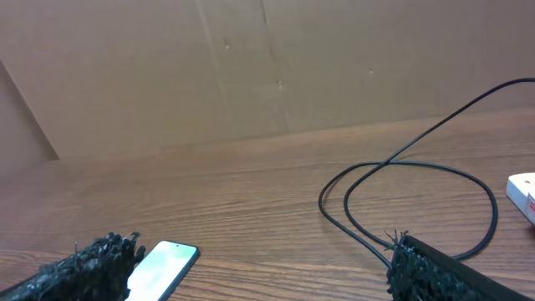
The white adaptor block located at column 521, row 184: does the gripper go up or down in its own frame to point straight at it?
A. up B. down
B.
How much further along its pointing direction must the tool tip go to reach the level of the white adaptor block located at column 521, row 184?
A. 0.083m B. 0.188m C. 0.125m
B.
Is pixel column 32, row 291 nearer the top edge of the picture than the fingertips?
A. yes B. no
B.
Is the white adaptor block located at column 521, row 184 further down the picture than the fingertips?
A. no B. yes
A.
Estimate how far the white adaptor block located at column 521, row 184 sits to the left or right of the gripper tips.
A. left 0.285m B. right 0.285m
B.
